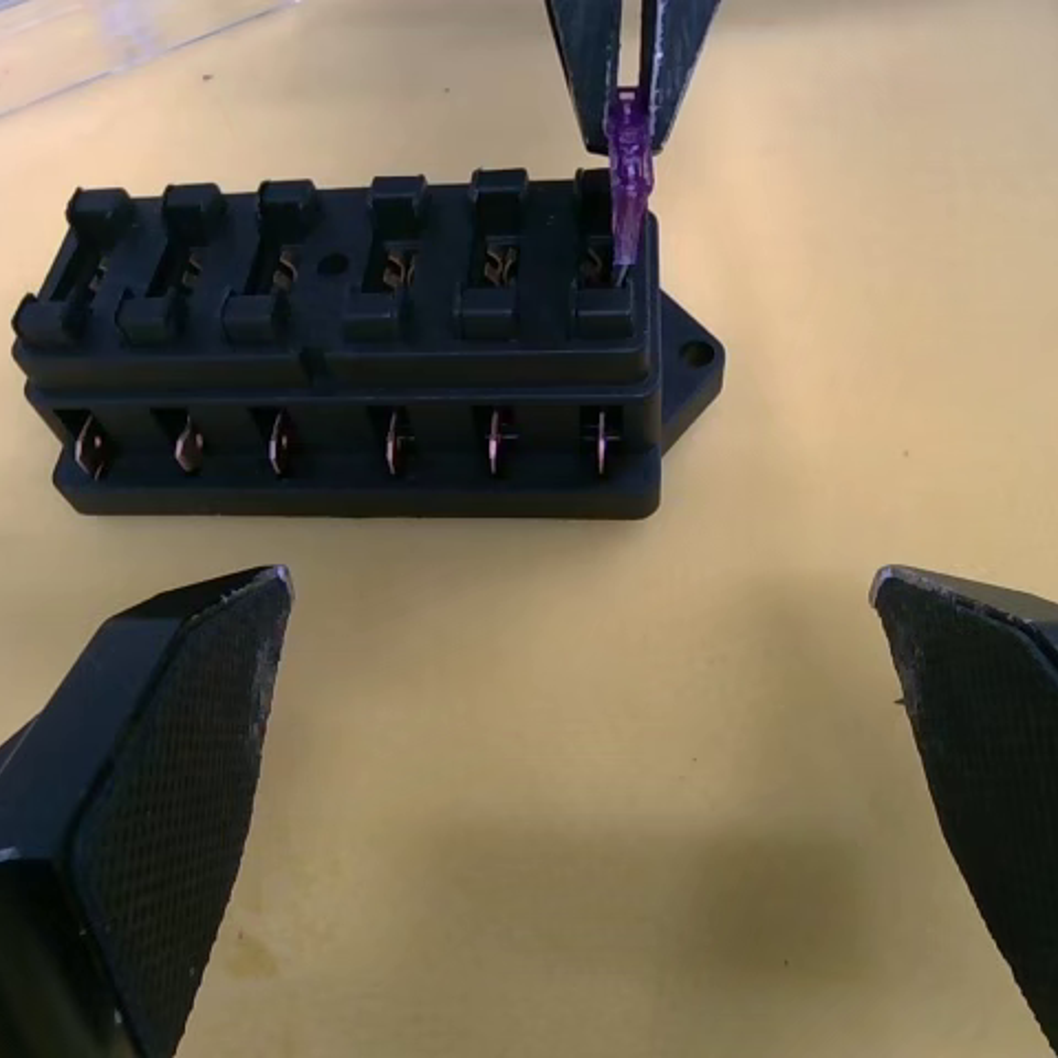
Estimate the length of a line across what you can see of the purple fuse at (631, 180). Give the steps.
Physical size ≈ 2.0 cm
Edge pixels: (627, 88), (635, 260)
Size in the image = √((635 - 627)² + (260 - 88)²) = 172 px
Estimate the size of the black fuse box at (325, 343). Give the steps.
Physical size ≈ 10.4 cm
Edge pixels: (16, 343), (719, 343)
Size in the image = 719 - 16 = 703 px
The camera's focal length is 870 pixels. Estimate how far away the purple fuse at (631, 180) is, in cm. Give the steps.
Depth = focal length · physical size / size in the image = 870 · 2.0 / 172 = 10.1 cm
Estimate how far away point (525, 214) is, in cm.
12.5
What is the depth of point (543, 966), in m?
0.099
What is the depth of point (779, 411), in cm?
13.9
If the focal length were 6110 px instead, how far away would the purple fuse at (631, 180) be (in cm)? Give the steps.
Depth = focal length · physical size / size in the image = 6110 · 2.0 / 172 = 71.0 cm
